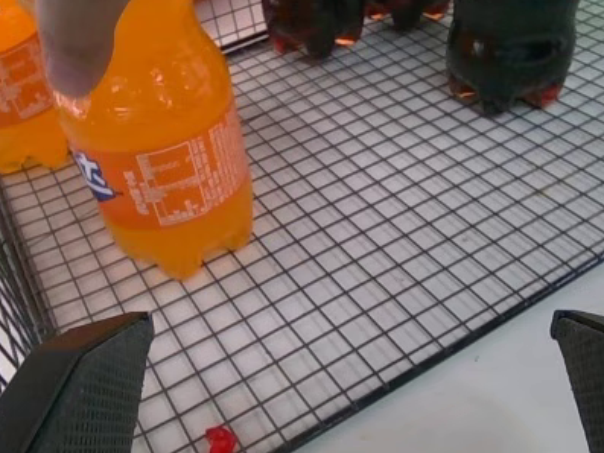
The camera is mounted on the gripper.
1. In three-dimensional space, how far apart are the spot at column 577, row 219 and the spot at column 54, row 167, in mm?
254 millimeters
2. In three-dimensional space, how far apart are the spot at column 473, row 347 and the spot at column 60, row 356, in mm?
157 millimeters
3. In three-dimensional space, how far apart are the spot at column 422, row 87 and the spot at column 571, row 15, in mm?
84 millimeters
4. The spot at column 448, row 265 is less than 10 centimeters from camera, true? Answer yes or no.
No
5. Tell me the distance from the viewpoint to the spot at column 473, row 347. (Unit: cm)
20.4 centimeters
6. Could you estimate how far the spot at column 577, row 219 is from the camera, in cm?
24.6 centimeters
